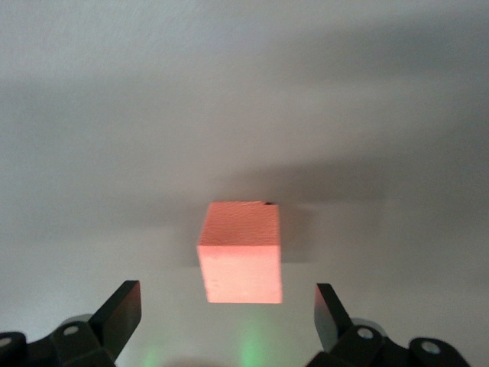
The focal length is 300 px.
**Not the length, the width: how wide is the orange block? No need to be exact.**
roughly 6 cm

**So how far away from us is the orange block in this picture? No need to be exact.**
The orange block sits about 22 cm away.

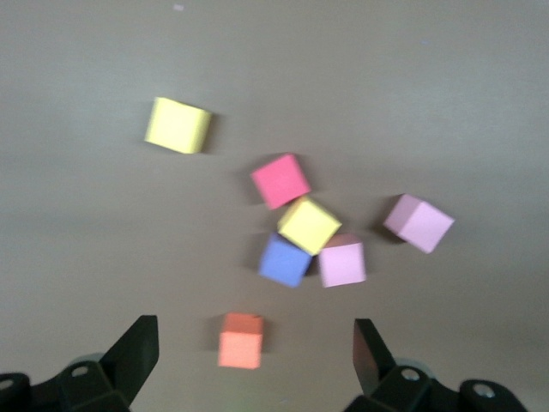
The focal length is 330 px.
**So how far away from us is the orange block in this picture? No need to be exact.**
The orange block sits about 53 cm away.

